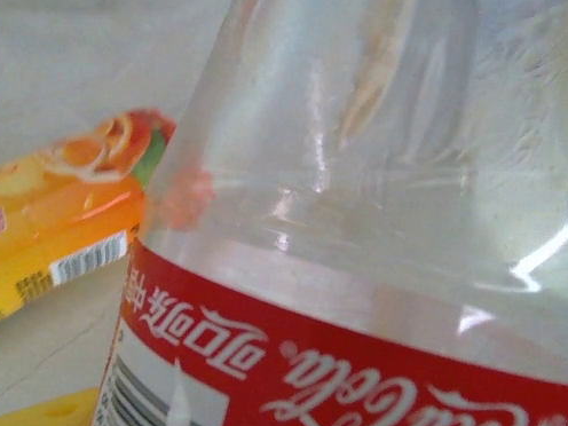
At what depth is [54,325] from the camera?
0.199m

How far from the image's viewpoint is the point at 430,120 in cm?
25.8

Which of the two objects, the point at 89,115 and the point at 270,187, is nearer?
the point at 270,187

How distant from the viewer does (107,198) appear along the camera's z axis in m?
0.177

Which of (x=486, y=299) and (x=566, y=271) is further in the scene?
(x=566, y=271)

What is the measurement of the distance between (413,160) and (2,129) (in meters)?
0.221

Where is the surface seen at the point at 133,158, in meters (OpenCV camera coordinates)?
(-0.064, -0.023, 0.187)

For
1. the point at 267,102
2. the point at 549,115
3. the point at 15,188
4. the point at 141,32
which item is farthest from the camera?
the point at 141,32

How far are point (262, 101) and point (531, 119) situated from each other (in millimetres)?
160

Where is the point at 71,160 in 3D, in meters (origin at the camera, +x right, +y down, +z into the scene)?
(-0.085, -0.021, 0.176)

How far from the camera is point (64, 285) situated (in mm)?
208

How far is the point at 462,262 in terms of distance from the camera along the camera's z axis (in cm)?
24.0

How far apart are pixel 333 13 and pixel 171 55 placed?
114 millimetres

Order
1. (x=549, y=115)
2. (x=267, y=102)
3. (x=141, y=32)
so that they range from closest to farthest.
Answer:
(x=267, y=102) < (x=549, y=115) < (x=141, y=32)

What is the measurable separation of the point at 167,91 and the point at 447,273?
7.92 inches

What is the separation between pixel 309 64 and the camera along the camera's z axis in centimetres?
24.8

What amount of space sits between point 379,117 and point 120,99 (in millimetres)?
153

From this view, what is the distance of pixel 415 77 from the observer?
25.8 centimetres

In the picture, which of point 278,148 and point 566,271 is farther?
point 566,271

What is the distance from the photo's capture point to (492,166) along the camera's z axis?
0.859 ft

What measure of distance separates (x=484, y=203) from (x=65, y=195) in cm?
21.3

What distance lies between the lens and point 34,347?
19.1 centimetres

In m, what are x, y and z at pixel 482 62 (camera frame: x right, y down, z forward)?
(0.112, -0.085, 0.267)
